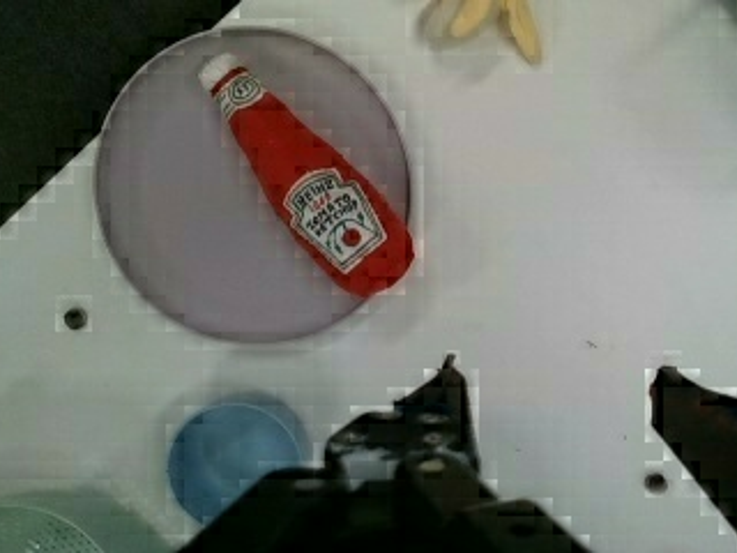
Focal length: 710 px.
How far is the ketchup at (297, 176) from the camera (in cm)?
52.7
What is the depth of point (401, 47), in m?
0.544
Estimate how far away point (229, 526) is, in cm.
9.2
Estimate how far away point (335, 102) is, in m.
0.543
